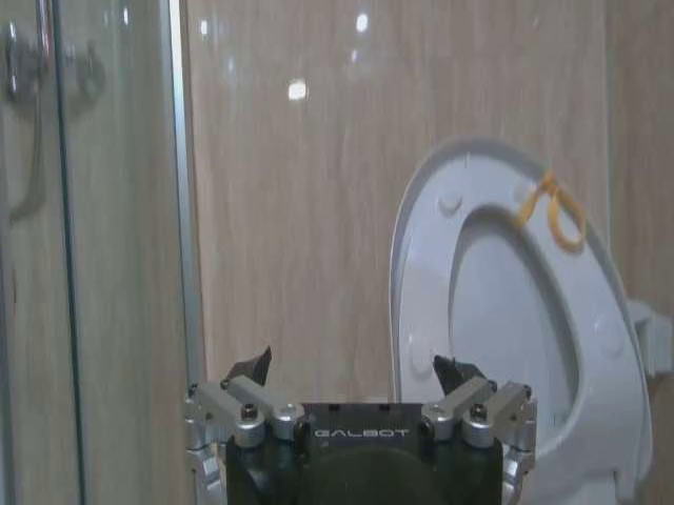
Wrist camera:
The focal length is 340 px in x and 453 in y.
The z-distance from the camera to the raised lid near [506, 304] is 23.6 inches.
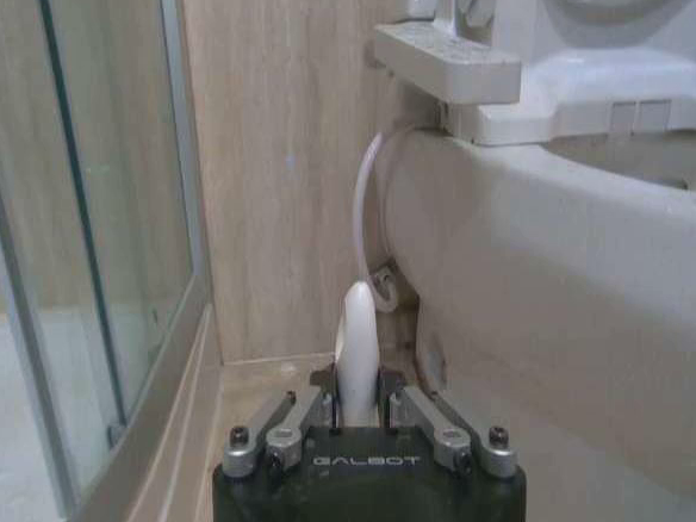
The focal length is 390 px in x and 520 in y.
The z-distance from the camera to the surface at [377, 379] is 7.3 inches.
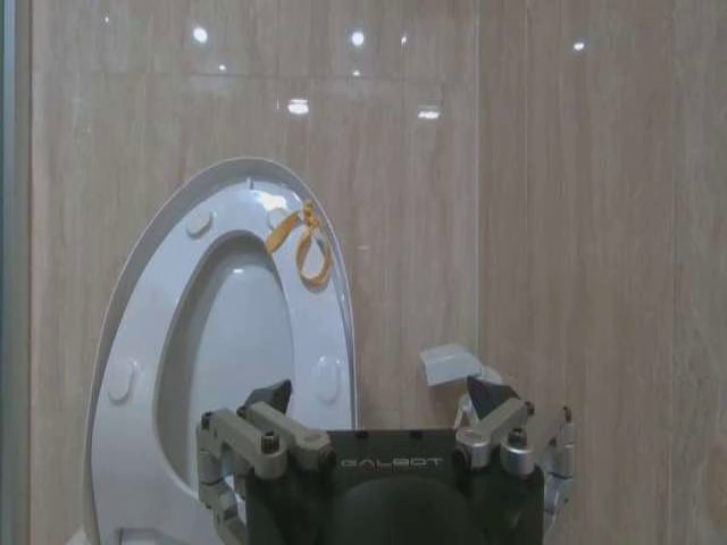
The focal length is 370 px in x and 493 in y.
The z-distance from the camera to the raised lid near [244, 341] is 23.7 inches.
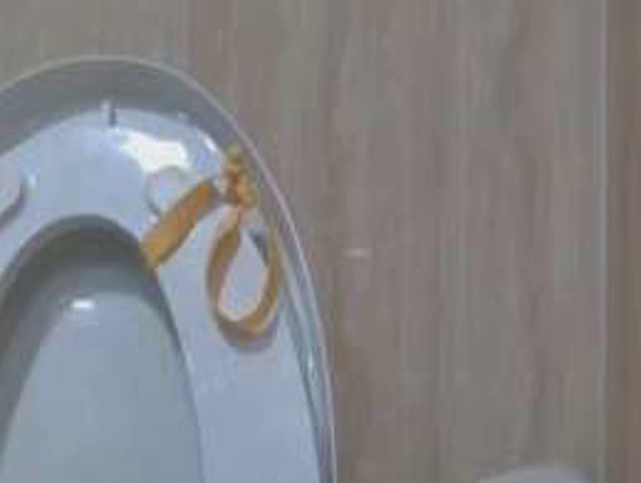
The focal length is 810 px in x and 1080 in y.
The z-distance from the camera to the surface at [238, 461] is 21.2 inches.
